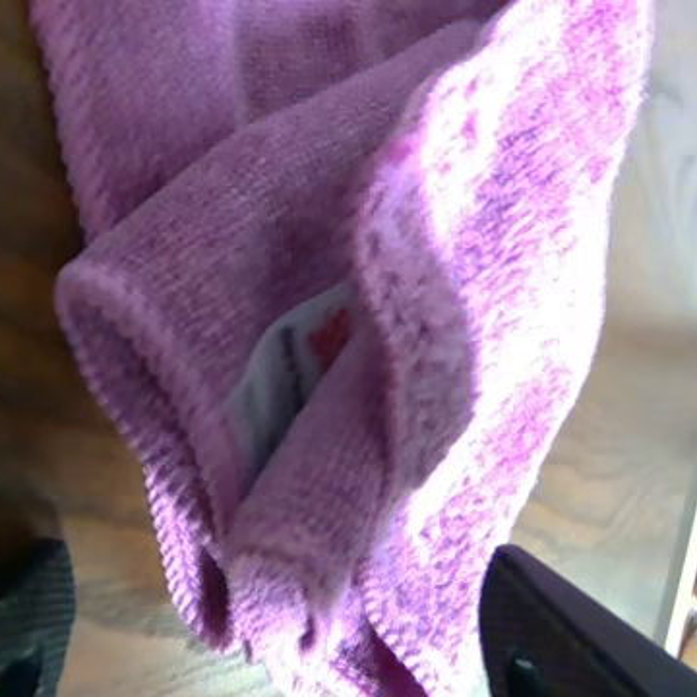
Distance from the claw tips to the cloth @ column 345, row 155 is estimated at 0.06 meters.
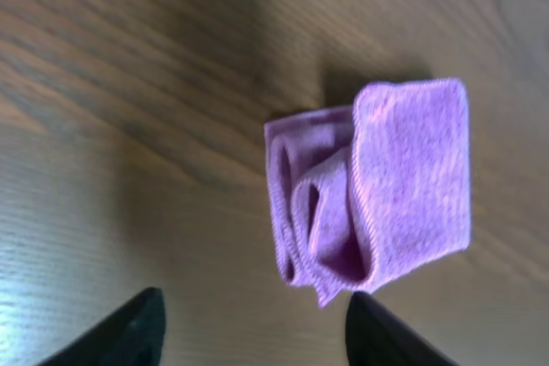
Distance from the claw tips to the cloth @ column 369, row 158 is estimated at 0.12 meters.
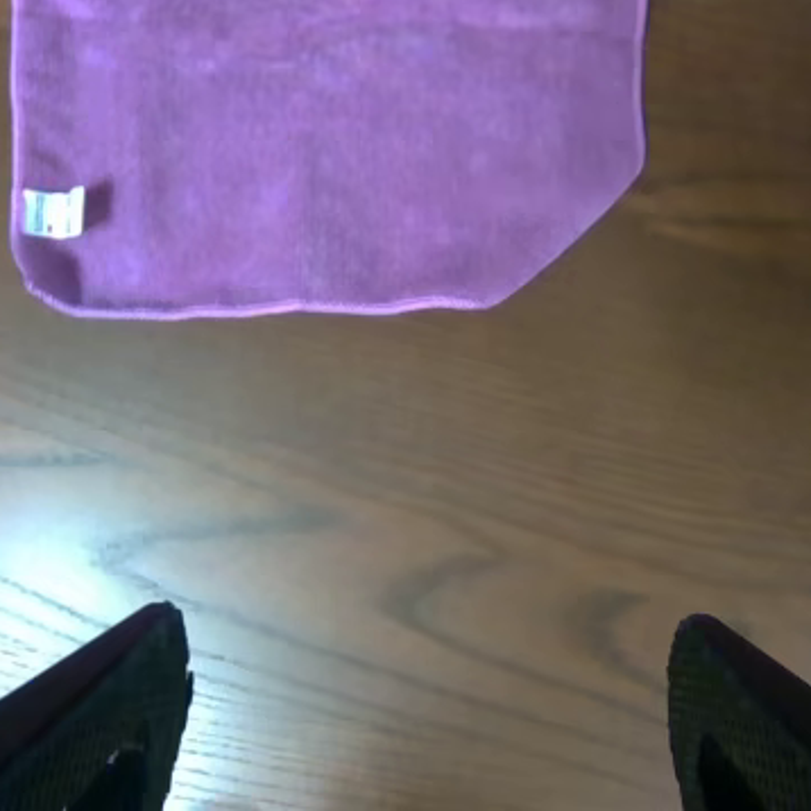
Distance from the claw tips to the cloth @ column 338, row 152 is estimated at 0.31 meters.
